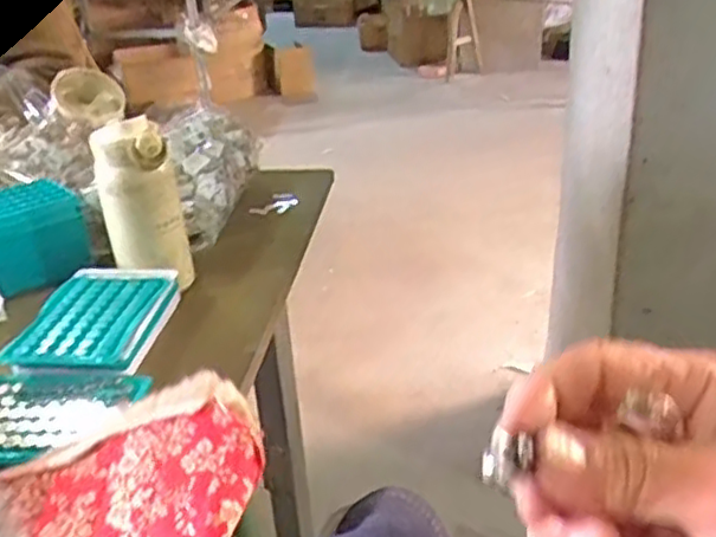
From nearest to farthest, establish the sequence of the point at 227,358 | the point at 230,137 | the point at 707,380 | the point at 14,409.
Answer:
1. the point at 707,380
2. the point at 14,409
3. the point at 227,358
4. the point at 230,137

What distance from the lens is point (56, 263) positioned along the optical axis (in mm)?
786

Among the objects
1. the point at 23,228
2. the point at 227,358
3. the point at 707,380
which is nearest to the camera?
the point at 707,380

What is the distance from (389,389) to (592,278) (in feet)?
2.432

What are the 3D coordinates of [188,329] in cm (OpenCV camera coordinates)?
(-15.2, 5.5, 70.4)

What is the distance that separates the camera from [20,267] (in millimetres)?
766

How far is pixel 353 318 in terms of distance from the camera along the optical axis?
1.871 meters

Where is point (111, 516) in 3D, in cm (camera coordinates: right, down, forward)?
(-13.5, 13.6, 43.3)

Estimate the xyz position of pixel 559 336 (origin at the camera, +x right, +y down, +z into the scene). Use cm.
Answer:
(39.8, 13.5, 150.8)

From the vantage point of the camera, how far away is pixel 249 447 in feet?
1.316

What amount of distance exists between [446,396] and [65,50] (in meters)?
1.116

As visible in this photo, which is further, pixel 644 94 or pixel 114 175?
pixel 644 94

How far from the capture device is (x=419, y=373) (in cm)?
183.8

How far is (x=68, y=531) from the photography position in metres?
0.449

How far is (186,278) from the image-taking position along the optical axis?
0.741 metres

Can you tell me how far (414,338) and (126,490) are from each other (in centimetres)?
140.0

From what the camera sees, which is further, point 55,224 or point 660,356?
point 55,224

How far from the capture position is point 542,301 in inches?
77.84

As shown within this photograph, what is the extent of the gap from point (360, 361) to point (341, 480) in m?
0.395

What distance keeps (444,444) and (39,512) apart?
45.04 inches

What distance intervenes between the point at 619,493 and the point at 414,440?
1353mm

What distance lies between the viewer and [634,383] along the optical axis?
0.803 feet

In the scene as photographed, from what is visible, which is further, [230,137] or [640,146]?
[640,146]
